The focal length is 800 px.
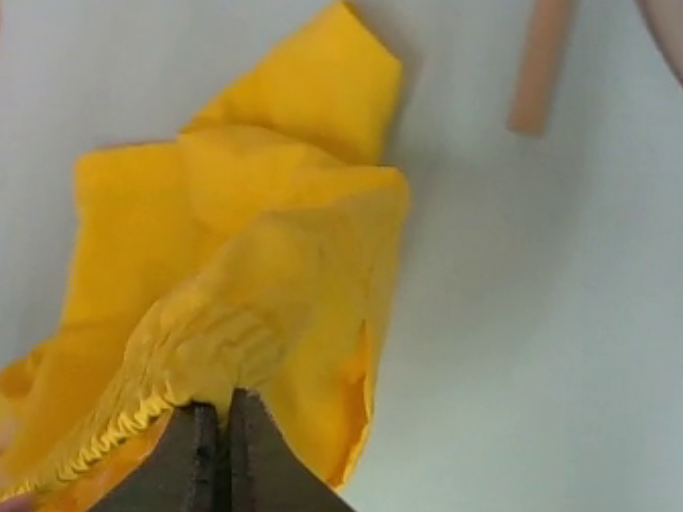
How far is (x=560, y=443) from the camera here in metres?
0.39

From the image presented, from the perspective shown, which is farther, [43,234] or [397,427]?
[43,234]

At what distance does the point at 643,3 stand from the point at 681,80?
0.095ft

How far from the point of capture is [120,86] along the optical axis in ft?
1.70

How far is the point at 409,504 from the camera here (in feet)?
1.40

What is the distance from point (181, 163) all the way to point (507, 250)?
19.4 cm

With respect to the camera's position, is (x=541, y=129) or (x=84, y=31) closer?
(x=541, y=129)

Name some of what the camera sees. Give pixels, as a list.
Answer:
- yellow shorts (242, 293)

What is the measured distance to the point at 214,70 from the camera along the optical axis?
1.591ft

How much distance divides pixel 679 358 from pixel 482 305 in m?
0.09

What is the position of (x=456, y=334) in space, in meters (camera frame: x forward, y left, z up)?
(0.418, -0.058, -0.041)

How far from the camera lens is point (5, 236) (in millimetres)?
569

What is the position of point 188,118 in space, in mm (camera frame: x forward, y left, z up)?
(494, 96, 85)

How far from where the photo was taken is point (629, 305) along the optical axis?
38.2 centimetres

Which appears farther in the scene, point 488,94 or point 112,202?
point 112,202

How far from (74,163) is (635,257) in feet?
1.18

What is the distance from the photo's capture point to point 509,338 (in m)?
0.41

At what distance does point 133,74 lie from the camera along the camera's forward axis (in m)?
0.51
